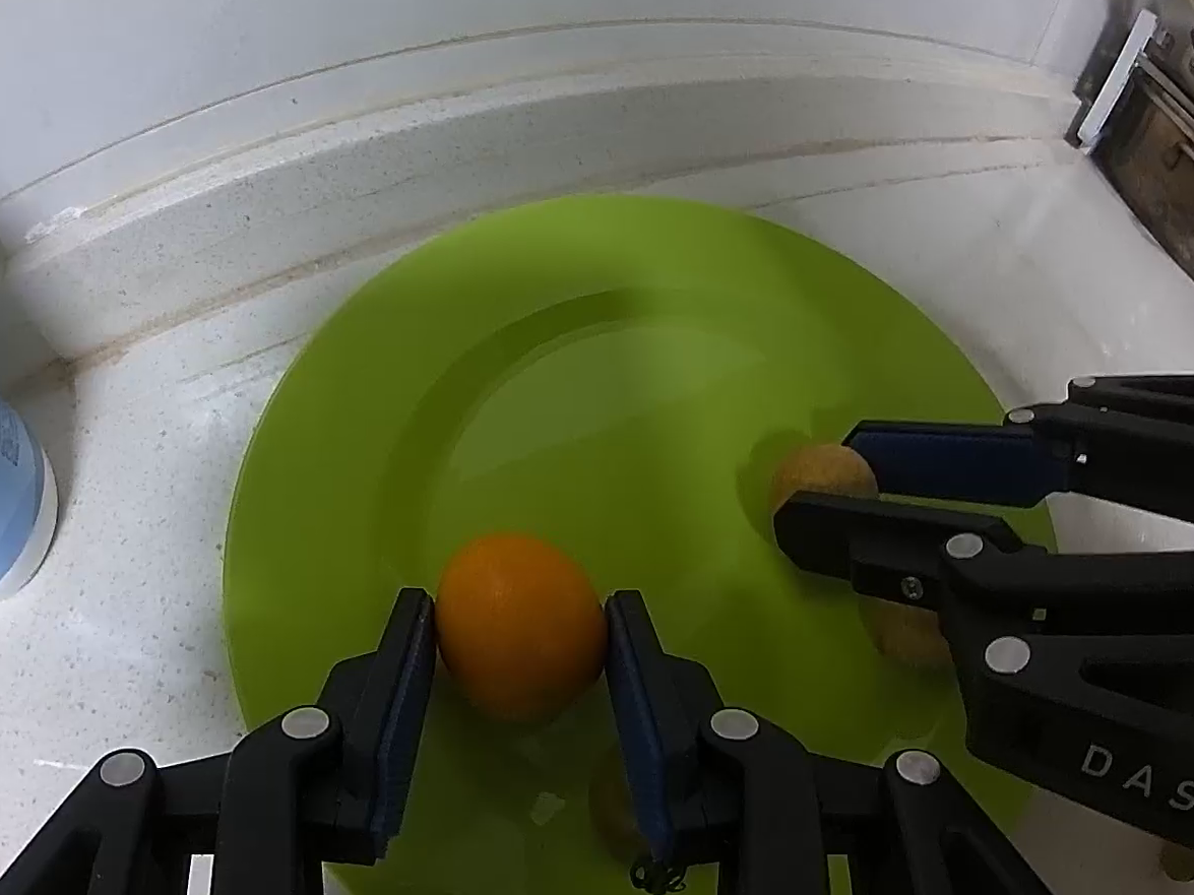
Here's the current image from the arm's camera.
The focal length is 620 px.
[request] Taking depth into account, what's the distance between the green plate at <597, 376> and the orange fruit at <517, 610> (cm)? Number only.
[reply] 8.2
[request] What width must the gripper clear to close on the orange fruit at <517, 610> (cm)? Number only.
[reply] 3.1
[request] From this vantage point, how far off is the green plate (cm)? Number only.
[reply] 17.0
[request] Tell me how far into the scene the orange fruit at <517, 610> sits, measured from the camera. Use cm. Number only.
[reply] 10.6
